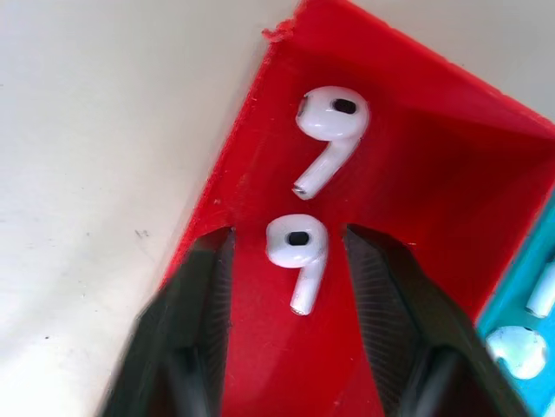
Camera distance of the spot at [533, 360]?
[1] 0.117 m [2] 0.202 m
1
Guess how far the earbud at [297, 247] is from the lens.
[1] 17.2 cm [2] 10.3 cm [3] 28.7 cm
2
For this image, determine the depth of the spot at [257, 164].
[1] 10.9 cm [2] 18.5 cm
1
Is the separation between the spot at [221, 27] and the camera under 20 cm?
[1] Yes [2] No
1
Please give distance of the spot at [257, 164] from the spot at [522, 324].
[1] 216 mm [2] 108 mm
2
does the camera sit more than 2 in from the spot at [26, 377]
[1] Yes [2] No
1
